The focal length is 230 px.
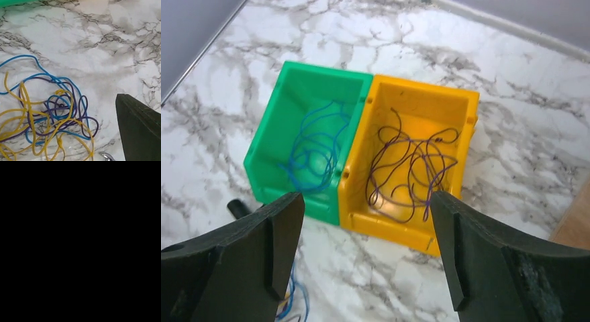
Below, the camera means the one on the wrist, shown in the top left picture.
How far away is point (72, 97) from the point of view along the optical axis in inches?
10.41

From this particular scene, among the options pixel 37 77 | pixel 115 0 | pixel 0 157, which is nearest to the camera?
pixel 0 157

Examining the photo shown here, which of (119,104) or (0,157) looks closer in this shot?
(119,104)

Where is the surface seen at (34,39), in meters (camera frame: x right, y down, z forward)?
(-0.052, -0.047, 0.253)

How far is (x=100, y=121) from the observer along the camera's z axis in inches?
11.23

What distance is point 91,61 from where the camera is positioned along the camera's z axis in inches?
11.37

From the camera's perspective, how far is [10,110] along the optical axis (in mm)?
220

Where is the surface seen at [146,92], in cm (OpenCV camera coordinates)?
(9.3, 1.6, 33.1)

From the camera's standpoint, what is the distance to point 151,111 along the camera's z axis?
4.36 inches

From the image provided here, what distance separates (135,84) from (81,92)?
89 millimetres

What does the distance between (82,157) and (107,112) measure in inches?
2.51

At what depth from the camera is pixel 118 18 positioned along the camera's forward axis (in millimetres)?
321

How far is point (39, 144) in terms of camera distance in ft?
0.793

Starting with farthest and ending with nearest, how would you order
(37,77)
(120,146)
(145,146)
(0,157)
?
(120,146) → (37,77) → (0,157) → (145,146)

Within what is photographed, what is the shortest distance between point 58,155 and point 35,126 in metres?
0.041

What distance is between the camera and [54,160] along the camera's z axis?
24.9 cm

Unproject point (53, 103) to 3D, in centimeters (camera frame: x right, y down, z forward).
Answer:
(-3.1, 2.6, 25.6)

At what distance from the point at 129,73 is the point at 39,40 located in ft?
0.441

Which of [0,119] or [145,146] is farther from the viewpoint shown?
[0,119]

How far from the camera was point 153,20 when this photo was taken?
358mm

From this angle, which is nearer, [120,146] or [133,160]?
[133,160]

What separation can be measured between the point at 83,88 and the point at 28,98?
7.2 cm
